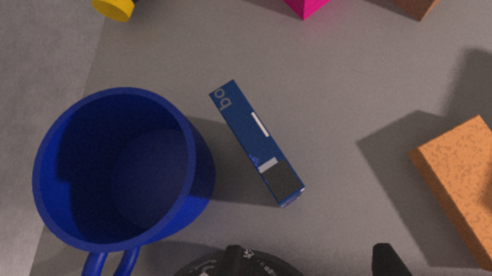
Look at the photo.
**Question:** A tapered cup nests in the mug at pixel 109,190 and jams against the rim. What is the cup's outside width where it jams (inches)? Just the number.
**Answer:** 3

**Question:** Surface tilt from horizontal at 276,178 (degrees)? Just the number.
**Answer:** 0

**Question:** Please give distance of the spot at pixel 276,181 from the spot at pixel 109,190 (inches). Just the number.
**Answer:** 6

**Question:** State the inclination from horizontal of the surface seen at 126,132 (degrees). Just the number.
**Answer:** 83

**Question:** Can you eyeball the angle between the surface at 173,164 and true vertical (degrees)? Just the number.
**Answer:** 90

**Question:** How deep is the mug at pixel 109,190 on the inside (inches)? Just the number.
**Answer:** 3

